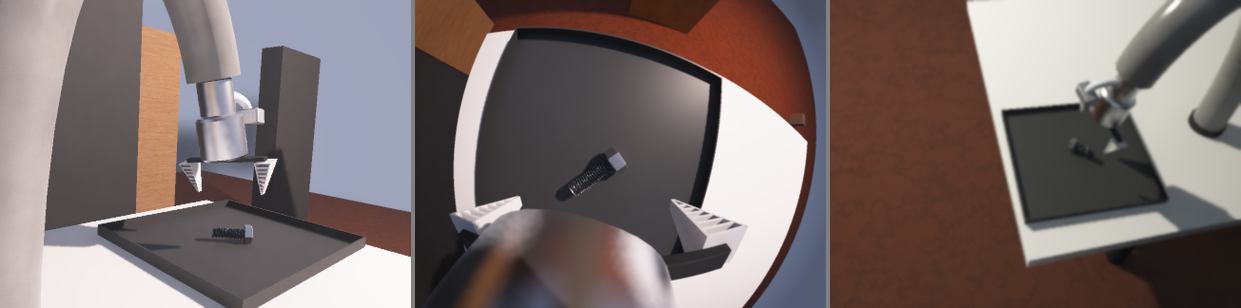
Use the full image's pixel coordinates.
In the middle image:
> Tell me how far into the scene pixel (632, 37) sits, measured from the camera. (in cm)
100
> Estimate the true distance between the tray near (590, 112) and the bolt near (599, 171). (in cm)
7
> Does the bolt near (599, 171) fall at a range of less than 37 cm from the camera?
yes
